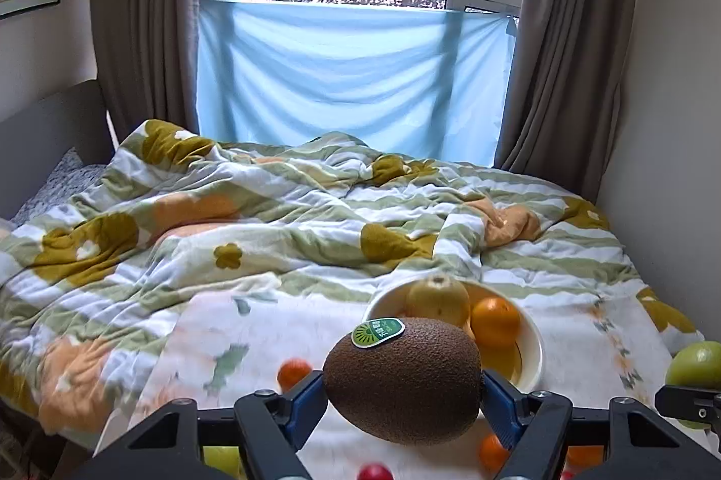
Prompt: How wide is the small orange fruit at [494, 318], so I know how far to open the claw? Round it.
Response: 0.06 m.

Prompt: Estimate how far the brown kiwi at [413, 389] lies from the small red fruit at [371, 471] in the physical scene. Round it.
Response: 0.20 m.

Prompt: Please tell me the depth of the small orange fruit at [494, 318] as seen from the camera. Round it.
Response: 0.40 m.

